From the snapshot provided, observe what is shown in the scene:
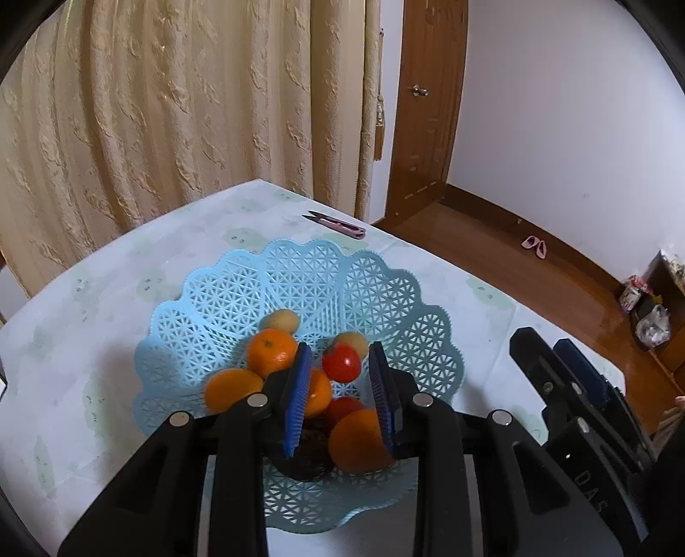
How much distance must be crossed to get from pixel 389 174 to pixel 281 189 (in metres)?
1.121

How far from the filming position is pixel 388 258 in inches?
12.03

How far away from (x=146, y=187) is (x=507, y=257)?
2.099 m

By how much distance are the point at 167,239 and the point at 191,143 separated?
0.279 m

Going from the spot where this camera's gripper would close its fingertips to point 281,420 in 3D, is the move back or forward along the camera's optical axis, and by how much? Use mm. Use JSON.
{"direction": "back", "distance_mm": 60}

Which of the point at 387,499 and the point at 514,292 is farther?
the point at 514,292

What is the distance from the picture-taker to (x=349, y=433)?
115 mm

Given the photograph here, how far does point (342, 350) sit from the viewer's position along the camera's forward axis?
179mm

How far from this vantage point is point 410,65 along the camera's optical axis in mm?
1011

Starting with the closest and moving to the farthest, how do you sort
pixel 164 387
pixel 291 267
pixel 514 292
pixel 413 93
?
1. pixel 164 387
2. pixel 291 267
3. pixel 413 93
4. pixel 514 292

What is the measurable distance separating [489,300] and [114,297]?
449 mm

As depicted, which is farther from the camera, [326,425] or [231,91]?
[231,91]

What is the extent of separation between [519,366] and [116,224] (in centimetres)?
75.9

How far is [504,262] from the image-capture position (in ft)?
5.329

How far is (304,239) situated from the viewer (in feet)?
1.084

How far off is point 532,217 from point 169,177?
2446 millimetres

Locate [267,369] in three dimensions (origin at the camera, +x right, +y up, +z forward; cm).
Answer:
(-4.8, -5.8, 16.4)

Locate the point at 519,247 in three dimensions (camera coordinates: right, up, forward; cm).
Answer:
(147.3, 28.8, 178.7)

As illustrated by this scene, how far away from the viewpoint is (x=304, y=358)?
0.342 feet

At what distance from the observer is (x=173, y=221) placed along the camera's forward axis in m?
0.352

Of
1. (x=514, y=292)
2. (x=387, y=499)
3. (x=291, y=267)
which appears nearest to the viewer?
(x=387, y=499)

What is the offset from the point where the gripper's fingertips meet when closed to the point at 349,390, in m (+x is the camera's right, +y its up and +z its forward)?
(0.008, -0.045, 0.053)

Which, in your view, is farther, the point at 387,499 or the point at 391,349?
the point at 391,349

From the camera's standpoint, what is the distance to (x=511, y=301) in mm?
259

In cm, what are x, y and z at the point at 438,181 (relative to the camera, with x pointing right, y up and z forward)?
(83.3, 85.3, 200.3)

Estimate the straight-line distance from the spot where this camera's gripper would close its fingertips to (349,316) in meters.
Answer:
0.094

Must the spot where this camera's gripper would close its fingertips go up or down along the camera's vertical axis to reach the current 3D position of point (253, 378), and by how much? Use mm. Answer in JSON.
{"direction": "down", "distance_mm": 27}
